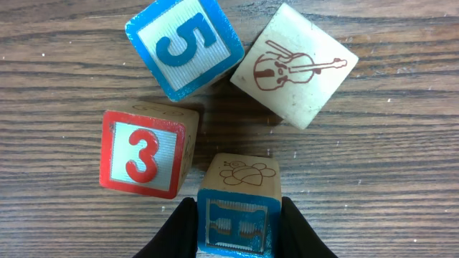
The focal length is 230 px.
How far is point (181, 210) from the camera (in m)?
0.080
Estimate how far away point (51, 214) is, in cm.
12.4
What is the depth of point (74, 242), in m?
0.128
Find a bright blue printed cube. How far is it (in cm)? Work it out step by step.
Position in the image: (182, 36)
Endpoints: (147, 66), (225, 15)
Span in the image = √((225 - 147)² + (66 - 15)²) = 93 px
Physical span ≈ 3.0 cm
Depth = focal length · physical span / span in the image = 230 · 3.0 / 93 = 7.4 cm
